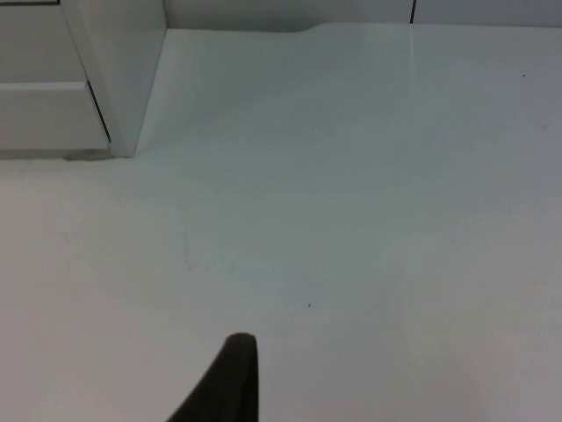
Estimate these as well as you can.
Query: From the camera's viewpoint, is the point at column 349, row 223 closer in than the point at column 217, row 141? Write 1 for yes and 0 for no.
Result: 1
Query: From the camera's viewpoint, is the point at column 496, row 284 closer in than the point at column 492, row 135? Write 1 for yes and 0 for no.
Result: 1
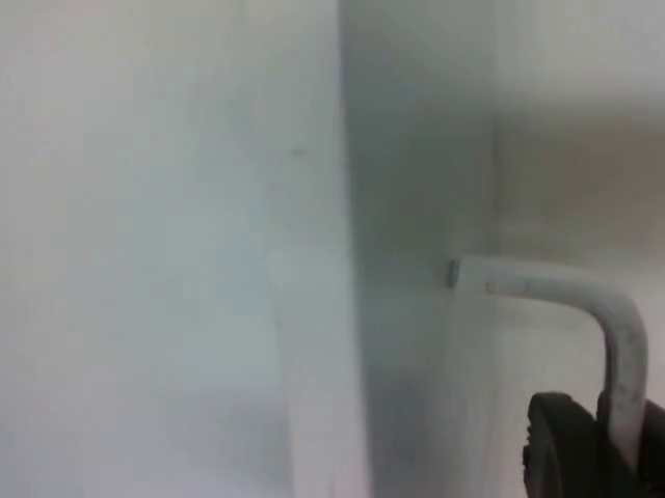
Query: From the camera's viewpoint, is the point at column 642, row 114 closer in than the point at column 96, row 78? Write 1 for yes and 0 for no.
Result: 1
Query: From the camera's viewpoint, is the point at column 615, row 391 closer in than the point at column 108, row 452? Write 1 for yes and 0 for no.
Result: 1
